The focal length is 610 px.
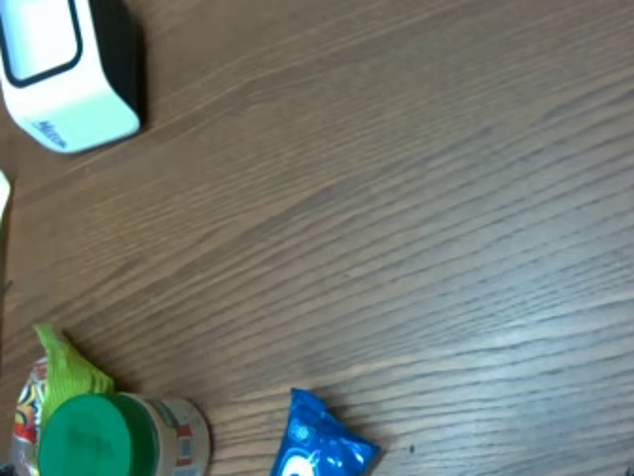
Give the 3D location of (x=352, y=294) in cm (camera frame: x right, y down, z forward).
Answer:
(2.2, 3.6, 38.1)

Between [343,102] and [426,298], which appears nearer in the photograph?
[426,298]

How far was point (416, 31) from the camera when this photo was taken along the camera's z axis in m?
0.41

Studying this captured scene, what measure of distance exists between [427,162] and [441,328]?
0.342ft

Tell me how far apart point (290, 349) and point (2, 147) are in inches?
13.28

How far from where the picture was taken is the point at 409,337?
1.182 feet

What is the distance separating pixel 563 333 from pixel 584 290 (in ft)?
0.09

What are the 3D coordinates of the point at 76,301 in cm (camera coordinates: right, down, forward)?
(-18.4, 4.9, 46.4)

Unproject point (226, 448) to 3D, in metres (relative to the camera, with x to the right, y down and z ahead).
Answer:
(-0.058, 0.136, 0.386)

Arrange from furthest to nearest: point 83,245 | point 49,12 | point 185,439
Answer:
1. point 83,245
2. point 49,12
3. point 185,439

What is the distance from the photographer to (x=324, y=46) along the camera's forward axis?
0.44 meters

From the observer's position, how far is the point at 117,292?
0.45 metres

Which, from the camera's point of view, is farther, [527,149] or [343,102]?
[343,102]

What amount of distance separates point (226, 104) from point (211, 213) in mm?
84

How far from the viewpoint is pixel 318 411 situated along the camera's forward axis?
1.114 ft

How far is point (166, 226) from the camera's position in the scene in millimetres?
449

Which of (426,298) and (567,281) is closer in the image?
(567,281)

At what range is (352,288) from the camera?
1.253ft

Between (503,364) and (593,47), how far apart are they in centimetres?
19.4

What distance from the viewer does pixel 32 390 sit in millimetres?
372

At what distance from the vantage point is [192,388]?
406mm

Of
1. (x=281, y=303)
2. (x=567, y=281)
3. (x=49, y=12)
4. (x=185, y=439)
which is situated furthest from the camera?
(x=49, y=12)

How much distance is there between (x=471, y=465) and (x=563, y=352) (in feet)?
0.26
